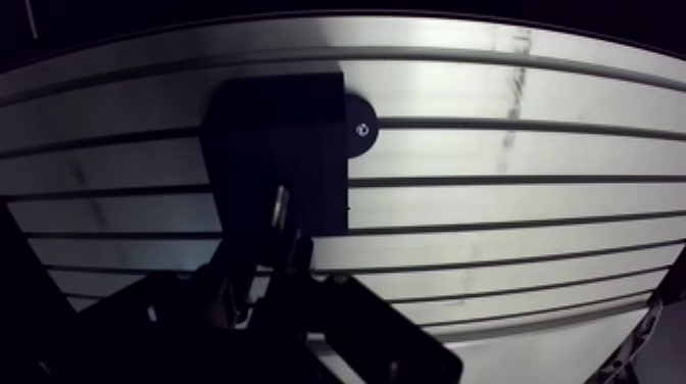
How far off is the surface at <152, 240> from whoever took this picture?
325 millimetres
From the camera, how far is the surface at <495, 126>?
265 millimetres
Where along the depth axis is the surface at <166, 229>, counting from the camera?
317 millimetres
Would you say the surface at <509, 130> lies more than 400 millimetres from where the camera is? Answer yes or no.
No
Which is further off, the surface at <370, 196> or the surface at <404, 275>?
The surface at <404, 275>
